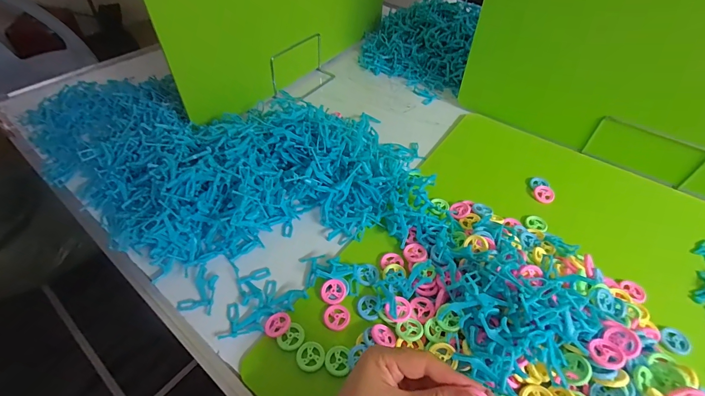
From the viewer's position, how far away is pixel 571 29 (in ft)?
2.19

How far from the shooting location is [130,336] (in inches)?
33.65

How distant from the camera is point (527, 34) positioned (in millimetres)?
680

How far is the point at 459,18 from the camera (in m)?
0.71

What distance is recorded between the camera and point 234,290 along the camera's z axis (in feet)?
1.35

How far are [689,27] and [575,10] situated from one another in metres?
0.17

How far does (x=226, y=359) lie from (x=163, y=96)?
45.9cm

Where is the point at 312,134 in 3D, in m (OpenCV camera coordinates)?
(-0.059, -0.094, 0.510)

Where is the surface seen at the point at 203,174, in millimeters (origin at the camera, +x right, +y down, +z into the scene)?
(-191, -30, 445)

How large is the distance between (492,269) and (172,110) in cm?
51.0

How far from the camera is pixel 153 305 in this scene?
1.210 ft

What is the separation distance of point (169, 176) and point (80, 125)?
261mm

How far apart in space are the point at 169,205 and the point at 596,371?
1.601 feet

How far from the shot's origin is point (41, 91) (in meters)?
0.58

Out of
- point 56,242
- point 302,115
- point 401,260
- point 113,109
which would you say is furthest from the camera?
point 56,242

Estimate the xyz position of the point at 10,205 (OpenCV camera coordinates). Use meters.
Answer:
(-0.771, 0.018, 0.781)

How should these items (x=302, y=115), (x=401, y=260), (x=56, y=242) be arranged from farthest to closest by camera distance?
(x=56, y=242), (x=302, y=115), (x=401, y=260)

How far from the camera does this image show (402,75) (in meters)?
0.73

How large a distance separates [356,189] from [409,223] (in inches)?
3.54

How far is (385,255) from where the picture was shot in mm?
447

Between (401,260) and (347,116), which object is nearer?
(401,260)

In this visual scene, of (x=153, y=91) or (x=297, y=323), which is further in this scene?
(x=153, y=91)
